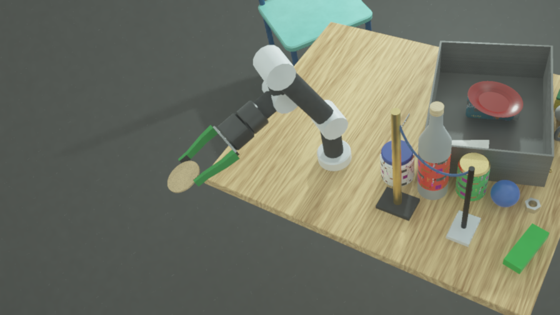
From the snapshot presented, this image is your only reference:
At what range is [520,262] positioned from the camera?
1244 mm

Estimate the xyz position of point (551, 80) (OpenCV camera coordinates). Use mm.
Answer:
(708, -201, 1446)

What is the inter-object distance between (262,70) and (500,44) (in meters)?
0.757

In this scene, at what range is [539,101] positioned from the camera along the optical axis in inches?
61.41

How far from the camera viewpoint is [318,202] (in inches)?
58.03

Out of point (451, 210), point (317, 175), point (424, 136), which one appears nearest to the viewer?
point (424, 136)

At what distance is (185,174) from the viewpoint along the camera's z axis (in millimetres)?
1344

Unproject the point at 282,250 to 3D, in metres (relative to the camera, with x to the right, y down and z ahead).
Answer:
(0.009, 0.394, 2.357)

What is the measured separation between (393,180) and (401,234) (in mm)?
139

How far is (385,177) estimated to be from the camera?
1.452 meters

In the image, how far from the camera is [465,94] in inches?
63.98

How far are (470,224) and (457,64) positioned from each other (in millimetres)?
551

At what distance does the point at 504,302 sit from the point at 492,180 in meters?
0.332

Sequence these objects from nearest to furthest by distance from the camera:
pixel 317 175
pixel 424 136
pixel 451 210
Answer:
pixel 424 136 < pixel 451 210 < pixel 317 175

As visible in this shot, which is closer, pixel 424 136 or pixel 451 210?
pixel 424 136

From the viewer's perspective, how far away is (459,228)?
133.6 centimetres

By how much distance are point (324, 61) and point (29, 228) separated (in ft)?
5.676

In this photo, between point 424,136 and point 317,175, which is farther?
point 317,175

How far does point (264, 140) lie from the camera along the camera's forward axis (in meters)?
1.653

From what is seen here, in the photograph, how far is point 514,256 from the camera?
125.6 cm

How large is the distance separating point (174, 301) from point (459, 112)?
138.6cm

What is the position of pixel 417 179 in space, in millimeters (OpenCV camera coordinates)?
(351, 56, 1412)

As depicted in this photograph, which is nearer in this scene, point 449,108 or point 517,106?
point 517,106
